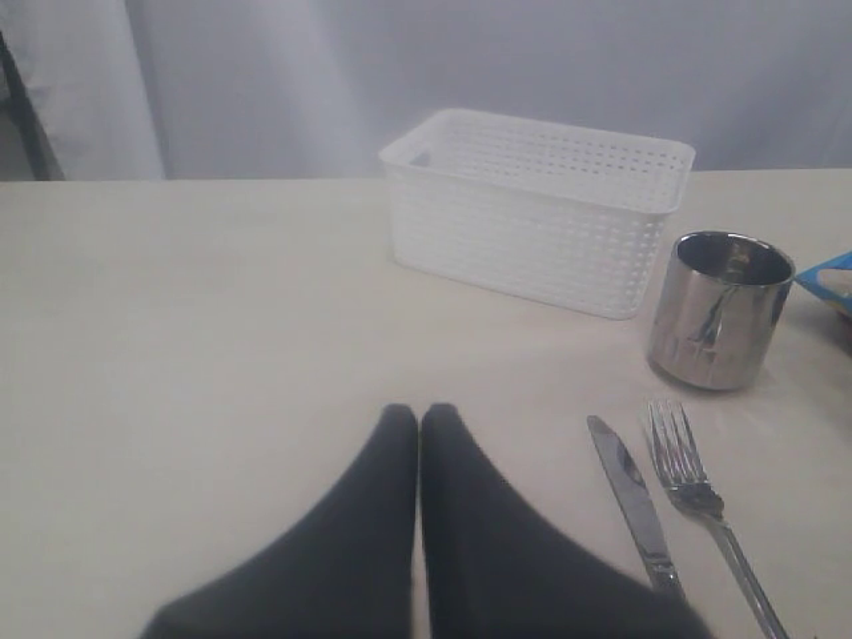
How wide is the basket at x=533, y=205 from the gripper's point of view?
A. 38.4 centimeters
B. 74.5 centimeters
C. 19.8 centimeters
C. 19.8 centimeters
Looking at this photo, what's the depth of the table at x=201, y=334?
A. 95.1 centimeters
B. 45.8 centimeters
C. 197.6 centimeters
B. 45.8 centimeters
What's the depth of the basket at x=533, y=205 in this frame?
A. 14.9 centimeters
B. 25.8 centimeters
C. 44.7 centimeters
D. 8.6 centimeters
C. 44.7 centimeters
